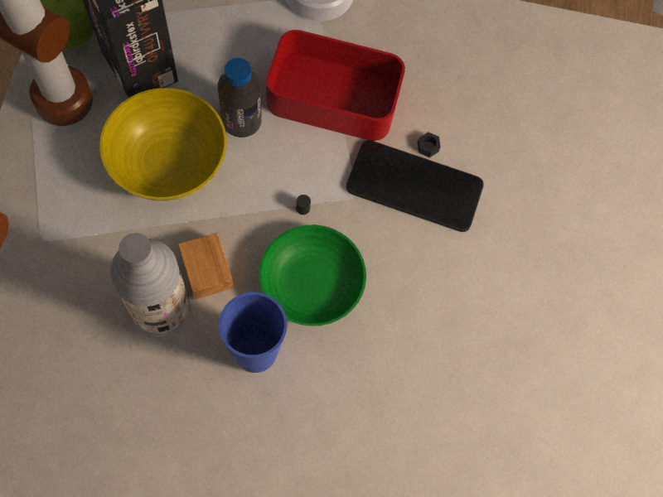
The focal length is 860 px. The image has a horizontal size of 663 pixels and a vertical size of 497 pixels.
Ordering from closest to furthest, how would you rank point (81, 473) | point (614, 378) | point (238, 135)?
point (81, 473), point (614, 378), point (238, 135)

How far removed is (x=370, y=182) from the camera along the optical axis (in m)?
1.054

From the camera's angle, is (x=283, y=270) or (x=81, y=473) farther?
(x=283, y=270)

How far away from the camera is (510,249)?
3.420 ft

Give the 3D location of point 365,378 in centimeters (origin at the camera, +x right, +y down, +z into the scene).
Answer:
(3.8, 14.7, 97.5)

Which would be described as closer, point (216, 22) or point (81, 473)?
point (81, 473)

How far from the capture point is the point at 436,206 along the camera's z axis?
3.437ft

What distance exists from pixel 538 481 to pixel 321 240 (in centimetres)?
36.5

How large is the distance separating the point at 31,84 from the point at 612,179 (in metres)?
0.730

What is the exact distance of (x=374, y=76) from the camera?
111.5 centimetres

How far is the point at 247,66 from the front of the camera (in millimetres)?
978

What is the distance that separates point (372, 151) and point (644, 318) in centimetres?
38.2

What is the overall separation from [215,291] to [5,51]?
120.8 centimetres

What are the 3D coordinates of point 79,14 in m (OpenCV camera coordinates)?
(-0.308, -0.287, 1.055)

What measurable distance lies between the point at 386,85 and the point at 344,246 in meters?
0.238

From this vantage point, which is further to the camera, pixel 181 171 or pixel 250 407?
pixel 181 171

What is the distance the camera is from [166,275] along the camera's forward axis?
849 millimetres

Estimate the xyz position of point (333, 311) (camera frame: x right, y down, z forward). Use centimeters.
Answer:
(0.2, 7.3, 98.9)

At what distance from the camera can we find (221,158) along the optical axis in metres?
1.008

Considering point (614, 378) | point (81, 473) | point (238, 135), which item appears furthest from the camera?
point (238, 135)

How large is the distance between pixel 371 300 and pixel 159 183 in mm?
293

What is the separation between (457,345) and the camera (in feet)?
3.265

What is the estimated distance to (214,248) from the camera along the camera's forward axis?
3.248 feet
